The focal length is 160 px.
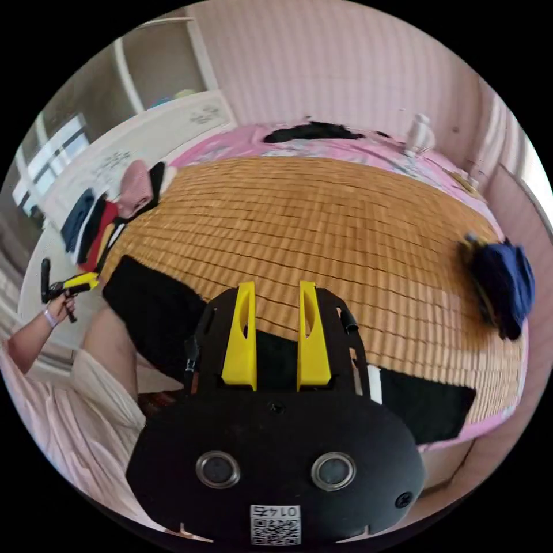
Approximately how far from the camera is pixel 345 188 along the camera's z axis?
0.570m

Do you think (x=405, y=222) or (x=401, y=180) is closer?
(x=405, y=222)

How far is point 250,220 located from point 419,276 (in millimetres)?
564

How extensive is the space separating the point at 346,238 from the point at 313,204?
7.55 inches

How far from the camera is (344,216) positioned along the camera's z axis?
1.609 feet

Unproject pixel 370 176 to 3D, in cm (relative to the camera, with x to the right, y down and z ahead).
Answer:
(45.4, -51.7, 61.2)

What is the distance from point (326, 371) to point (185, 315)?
16.06 inches

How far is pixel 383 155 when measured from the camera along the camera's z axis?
75.2 cm

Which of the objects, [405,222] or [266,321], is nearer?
[266,321]

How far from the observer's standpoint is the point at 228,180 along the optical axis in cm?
71.2

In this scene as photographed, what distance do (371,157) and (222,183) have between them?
92.2cm

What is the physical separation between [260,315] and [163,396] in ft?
2.172

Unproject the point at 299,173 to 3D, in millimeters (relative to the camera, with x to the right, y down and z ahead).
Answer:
(102, -522, 666)

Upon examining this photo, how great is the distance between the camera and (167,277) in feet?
1.480

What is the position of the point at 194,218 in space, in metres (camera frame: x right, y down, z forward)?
(-0.343, -0.263, 0.586)

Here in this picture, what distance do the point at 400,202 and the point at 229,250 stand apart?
696mm

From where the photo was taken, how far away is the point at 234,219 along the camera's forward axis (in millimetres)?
548

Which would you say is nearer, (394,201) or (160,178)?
(394,201)

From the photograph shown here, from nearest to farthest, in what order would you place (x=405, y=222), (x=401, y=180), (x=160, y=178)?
(x=405, y=222) → (x=401, y=180) → (x=160, y=178)

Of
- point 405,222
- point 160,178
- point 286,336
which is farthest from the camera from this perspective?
point 160,178

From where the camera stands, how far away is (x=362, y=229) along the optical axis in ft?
1.488

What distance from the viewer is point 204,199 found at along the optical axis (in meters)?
0.652

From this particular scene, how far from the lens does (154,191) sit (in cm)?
73.3
